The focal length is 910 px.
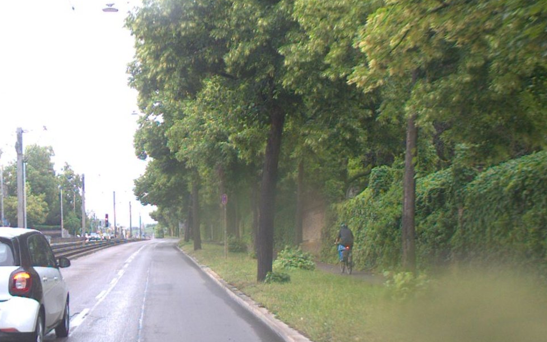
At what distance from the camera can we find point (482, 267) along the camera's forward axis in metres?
21.4

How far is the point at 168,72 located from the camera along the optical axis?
20.6 meters

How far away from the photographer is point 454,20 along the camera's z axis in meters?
11.1

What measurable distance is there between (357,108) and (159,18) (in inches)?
186

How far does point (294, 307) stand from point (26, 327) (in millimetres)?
6893

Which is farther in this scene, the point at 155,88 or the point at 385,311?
the point at 155,88

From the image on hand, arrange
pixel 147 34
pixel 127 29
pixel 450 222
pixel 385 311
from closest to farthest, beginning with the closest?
pixel 385 311
pixel 147 34
pixel 127 29
pixel 450 222

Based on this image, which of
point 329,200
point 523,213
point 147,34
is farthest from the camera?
point 329,200

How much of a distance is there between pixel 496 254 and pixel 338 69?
242 inches

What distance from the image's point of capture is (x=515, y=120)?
52.1 feet

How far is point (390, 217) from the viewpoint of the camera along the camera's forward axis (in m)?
27.5

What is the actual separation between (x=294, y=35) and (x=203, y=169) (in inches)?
1160

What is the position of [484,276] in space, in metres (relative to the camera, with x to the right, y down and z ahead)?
(4.85, 2.34, 21.59)

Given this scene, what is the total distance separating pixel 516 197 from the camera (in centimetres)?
1939

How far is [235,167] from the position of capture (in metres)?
39.9

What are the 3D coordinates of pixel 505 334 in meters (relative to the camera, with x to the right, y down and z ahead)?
(2.61, 1.77, 10.53)

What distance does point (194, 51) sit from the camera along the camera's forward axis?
22.0m

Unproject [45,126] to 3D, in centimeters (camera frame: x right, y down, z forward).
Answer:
(-1367, -256, 5395)

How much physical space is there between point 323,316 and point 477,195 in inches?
365

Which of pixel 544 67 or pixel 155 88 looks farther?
pixel 155 88

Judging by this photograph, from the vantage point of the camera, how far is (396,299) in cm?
1581

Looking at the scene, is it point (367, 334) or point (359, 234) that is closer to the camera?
point (367, 334)

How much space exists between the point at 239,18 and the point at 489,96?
6332 millimetres
